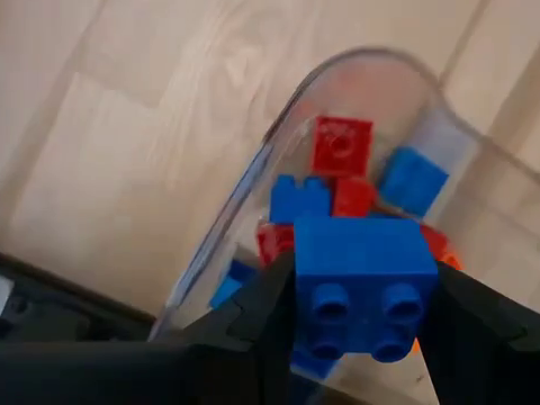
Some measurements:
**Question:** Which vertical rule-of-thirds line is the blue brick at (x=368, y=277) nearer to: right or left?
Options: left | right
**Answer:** right

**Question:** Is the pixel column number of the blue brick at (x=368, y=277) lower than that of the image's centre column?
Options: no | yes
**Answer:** no

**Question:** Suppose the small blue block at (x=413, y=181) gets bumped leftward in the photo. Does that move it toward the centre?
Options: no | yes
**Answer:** yes

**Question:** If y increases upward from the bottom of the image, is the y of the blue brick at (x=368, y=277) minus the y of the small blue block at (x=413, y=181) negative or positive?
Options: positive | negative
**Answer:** negative

